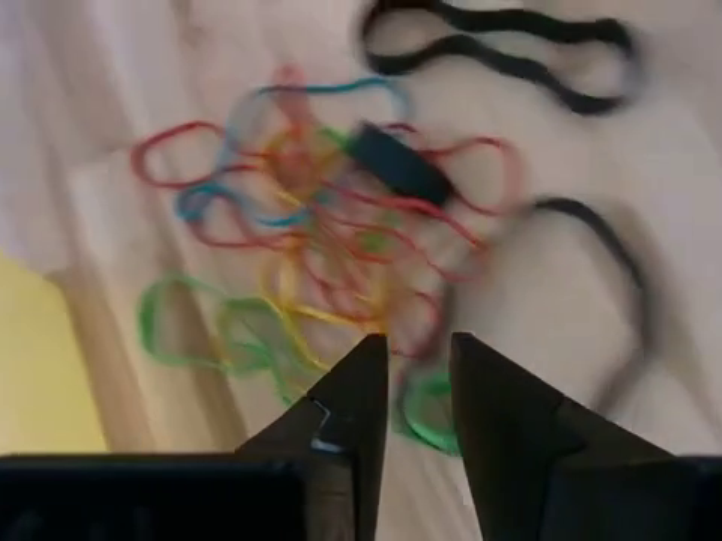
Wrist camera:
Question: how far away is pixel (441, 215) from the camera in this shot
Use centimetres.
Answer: 23.8

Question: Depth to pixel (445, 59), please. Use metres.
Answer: 0.258

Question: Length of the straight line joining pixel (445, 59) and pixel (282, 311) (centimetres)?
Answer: 15.8

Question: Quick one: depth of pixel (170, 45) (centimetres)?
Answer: 28.3

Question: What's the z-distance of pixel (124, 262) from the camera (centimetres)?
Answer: 25.9

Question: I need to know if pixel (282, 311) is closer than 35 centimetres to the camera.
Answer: yes

